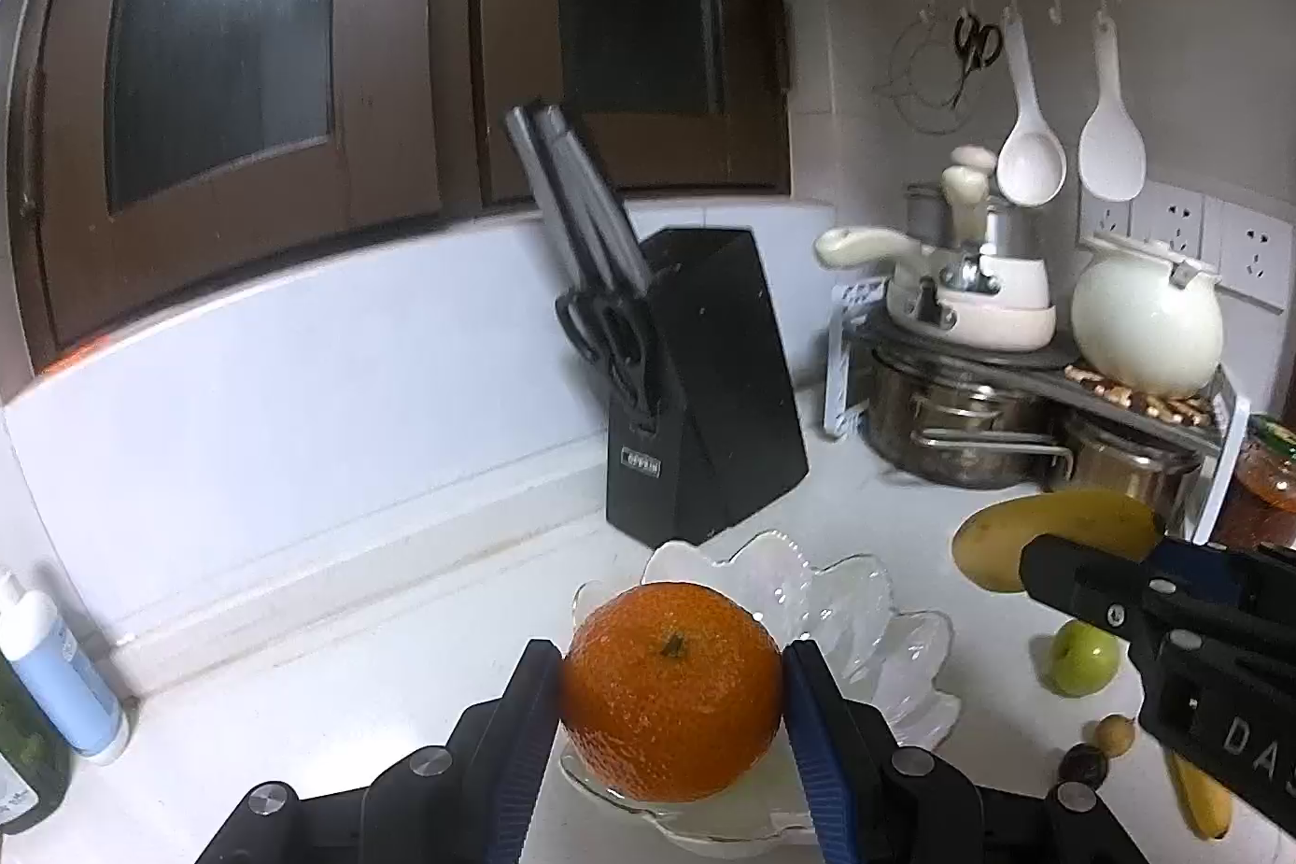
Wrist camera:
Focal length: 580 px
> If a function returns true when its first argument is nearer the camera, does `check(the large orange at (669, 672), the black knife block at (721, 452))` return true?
yes
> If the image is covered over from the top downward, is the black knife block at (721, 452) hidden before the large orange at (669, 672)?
yes
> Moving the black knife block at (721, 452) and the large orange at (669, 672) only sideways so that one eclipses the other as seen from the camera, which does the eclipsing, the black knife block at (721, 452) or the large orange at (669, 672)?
the large orange
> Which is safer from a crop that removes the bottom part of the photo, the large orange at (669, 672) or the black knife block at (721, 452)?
the black knife block
